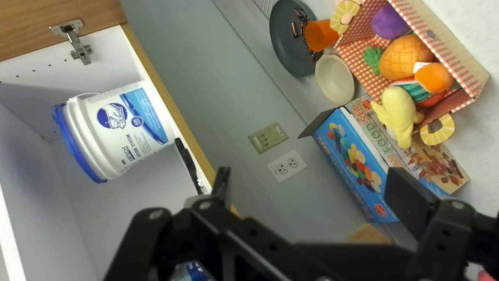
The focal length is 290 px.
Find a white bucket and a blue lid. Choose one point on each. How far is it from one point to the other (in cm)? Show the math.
White bucket: at (113, 123), depth ≈ 58.1 cm
Blue lid: at (57, 116), depth ≈ 56.3 cm
Offset across the image ≈ 10.2 cm
Depth offset = 58.1 − 56.3 = 1.8 cm
Straight-line distance = √(offset across the image² + depth offset²) = √(10.2² + 1.8²) = 10.4 cm
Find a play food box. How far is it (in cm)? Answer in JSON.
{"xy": [361, 150], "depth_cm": 64.0}
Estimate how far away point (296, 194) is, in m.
0.85
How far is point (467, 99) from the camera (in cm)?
48.7
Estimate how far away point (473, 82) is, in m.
0.48
